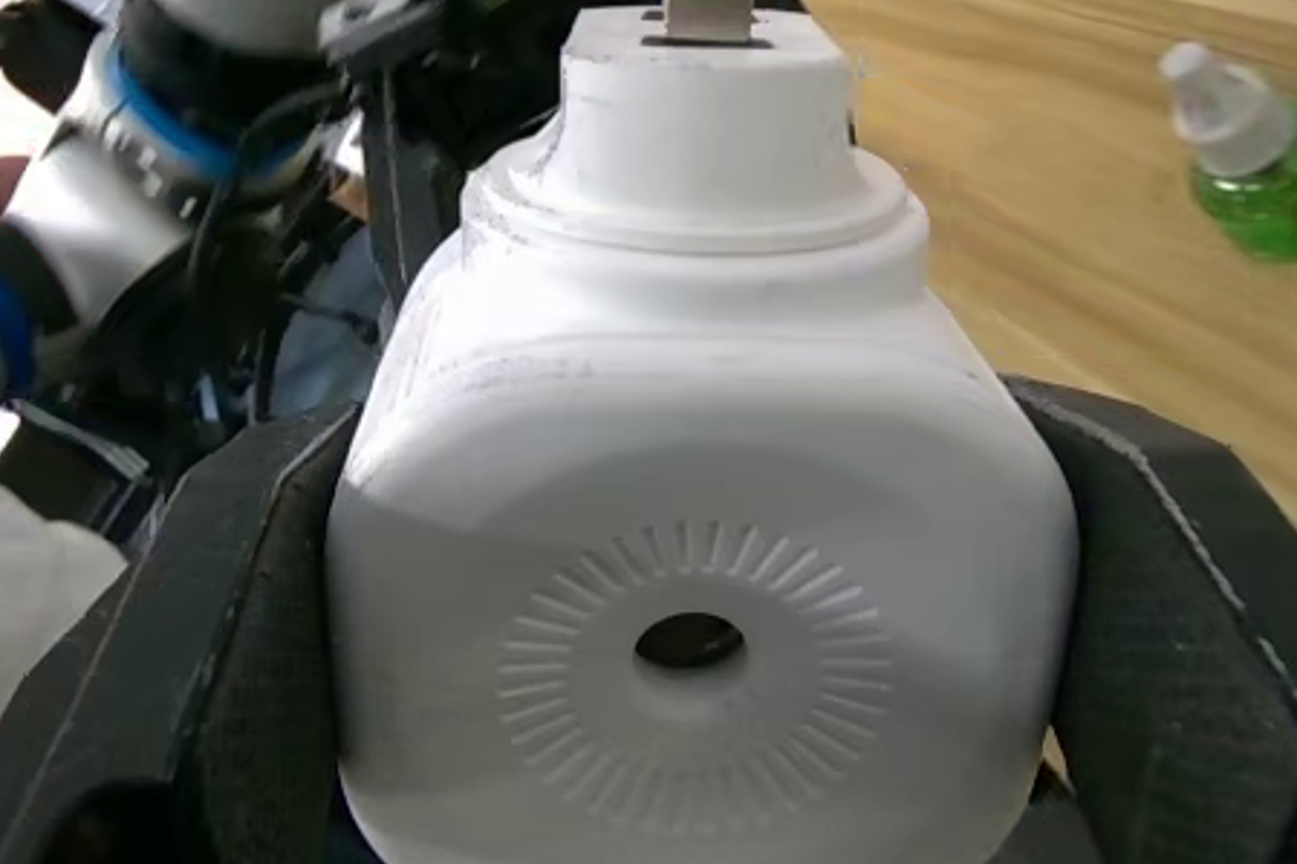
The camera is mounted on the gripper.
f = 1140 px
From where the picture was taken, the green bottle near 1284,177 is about 33.4 cm away.
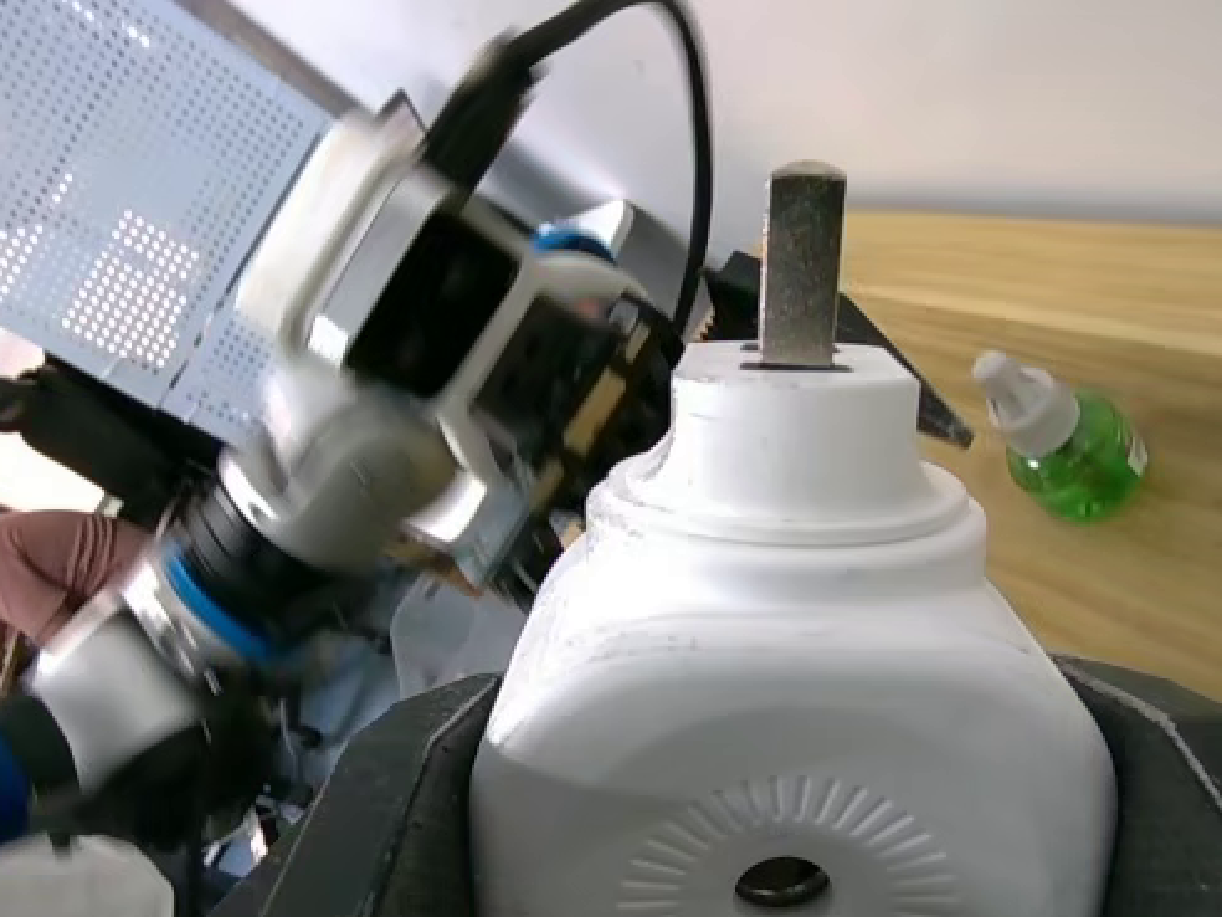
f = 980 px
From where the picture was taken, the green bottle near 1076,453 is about 35.7 cm away.
